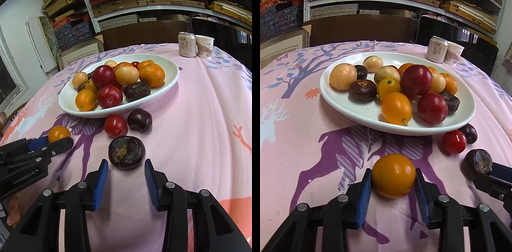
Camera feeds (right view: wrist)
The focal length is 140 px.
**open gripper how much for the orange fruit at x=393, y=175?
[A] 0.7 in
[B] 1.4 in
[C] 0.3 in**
[B]

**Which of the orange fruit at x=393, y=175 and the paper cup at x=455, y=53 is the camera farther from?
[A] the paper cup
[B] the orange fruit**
[A]

